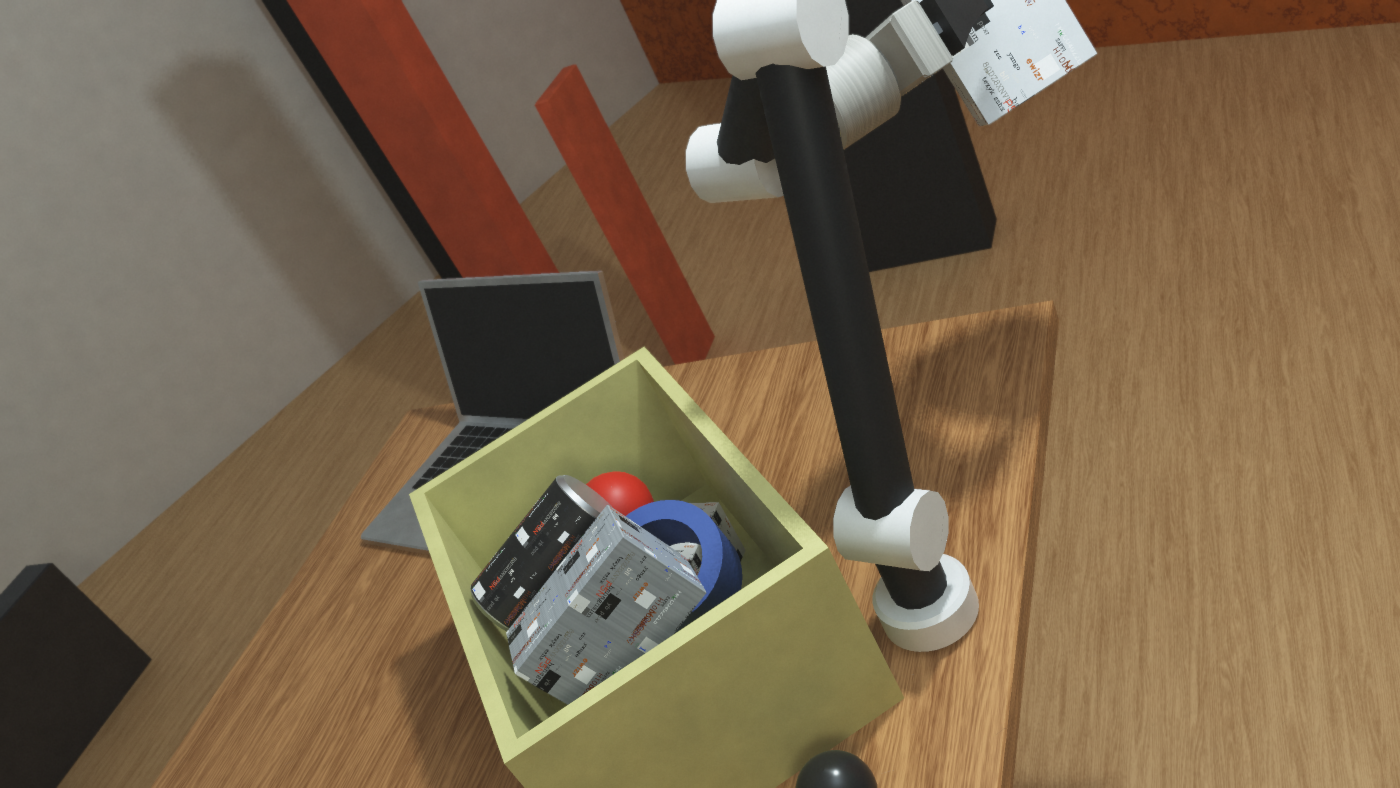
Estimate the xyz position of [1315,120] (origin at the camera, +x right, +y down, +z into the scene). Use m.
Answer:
(1.464, -0.650, 2.797)

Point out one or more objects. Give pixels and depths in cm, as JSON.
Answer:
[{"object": "can", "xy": [535, 549], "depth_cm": 92.5}]

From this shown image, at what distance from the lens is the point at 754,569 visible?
1075 millimetres

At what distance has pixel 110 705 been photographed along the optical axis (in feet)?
9.733

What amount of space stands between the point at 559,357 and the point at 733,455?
0.457 metres

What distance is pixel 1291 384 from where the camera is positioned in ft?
7.165

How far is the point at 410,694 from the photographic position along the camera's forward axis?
1.144 metres

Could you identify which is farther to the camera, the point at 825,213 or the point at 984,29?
the point at 984,29

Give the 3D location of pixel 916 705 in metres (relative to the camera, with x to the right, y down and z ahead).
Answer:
(0.164, 0.235, 0.889)

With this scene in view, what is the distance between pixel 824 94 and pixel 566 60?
4.041 meters

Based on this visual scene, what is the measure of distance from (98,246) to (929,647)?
332.1 cm

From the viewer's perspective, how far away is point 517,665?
0.841 metres

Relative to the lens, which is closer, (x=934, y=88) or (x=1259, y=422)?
(x=1259, y=422)

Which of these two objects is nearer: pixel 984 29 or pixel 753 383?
pixel 984 29

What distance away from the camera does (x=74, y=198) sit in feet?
11.310

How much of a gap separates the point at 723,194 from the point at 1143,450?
156.3cm

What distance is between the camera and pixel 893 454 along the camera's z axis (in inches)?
33.53

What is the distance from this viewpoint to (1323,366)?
86.04 inches
